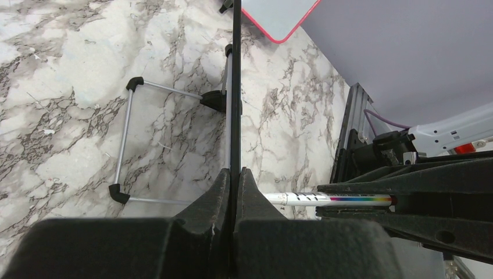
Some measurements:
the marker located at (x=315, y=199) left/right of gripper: Right
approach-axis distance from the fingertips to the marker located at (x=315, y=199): 0.006 m
